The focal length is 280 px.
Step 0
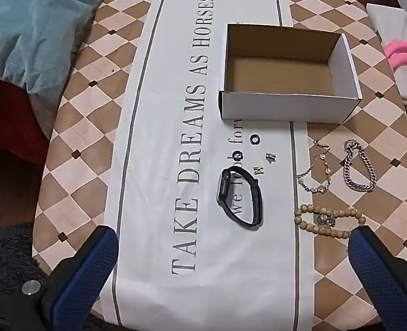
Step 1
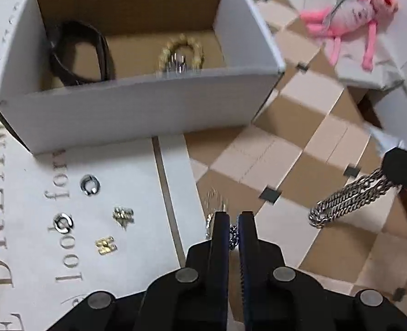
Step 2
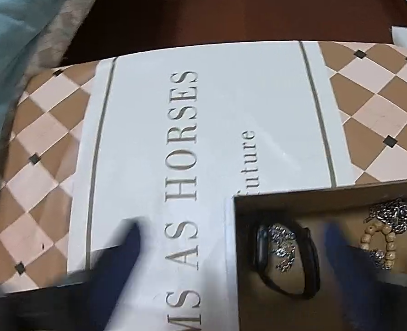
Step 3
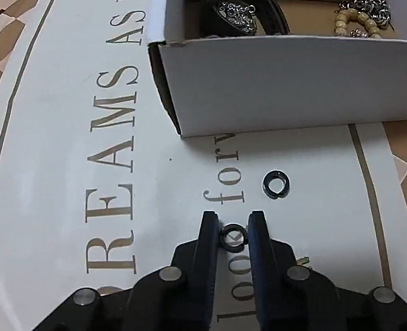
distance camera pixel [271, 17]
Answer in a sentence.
Measured from the camera, pixel [271, 17] is 15.7 cm away.
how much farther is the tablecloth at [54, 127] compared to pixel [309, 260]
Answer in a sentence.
The depth offset of the tablecloth at [54, 127] relative to pixel [309, 260] is 3.4 cm.
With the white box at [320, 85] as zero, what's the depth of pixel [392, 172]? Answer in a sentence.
The additional distance from the camera to pixel [392, 172], beyond the white box at [320, 85], is 2.5 cm.
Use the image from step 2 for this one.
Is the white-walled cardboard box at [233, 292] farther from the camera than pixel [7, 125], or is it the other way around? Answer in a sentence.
Looking at the white-walled cardboard box at [233, 292] and pixel [7, 125], the one further back is pixel [7, 125].
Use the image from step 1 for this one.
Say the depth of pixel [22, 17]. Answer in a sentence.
The distance from the camera to pixel [22, 17] comes out to 14.8 cm.
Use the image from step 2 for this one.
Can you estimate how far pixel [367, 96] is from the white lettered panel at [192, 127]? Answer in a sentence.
A straight line from the white lettered panel at [192, 127] to pixel [367, 96] would be 19.2 cm long.
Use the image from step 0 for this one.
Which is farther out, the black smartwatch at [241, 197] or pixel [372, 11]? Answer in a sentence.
Comparing how far the black smartwatch at [241, 197] and pixel [372, 11] are from the camera, the farther is pixel [372, 11].
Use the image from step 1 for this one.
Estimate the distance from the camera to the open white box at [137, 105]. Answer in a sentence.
The open white box at [137, 105] sits 16.1 cm from the camera.
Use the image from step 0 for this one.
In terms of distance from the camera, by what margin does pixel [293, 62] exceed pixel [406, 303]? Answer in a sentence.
How much farther pixel [293, 62] is than pixel [406, 303] from the camera: 34.2 cm.
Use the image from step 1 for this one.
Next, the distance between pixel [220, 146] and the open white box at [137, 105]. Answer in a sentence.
The real-world distance between pixel [220, 146] and the open white box at [137, 105] is approximately 7.7 cm.
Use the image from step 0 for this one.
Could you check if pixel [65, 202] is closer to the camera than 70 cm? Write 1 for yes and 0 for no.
1
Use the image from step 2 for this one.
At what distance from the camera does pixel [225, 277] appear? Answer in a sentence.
Pixel [225, 277] sits 21.5 cm from the camera.
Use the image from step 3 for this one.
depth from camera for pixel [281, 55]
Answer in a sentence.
The z-distance from the camera to pixel [281, 55] is 8.7 cm.
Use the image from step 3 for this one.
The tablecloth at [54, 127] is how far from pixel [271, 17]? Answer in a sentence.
The distance of pixel [271, 17] from the tablecloth at [54, 127] is about 15.2 cm.
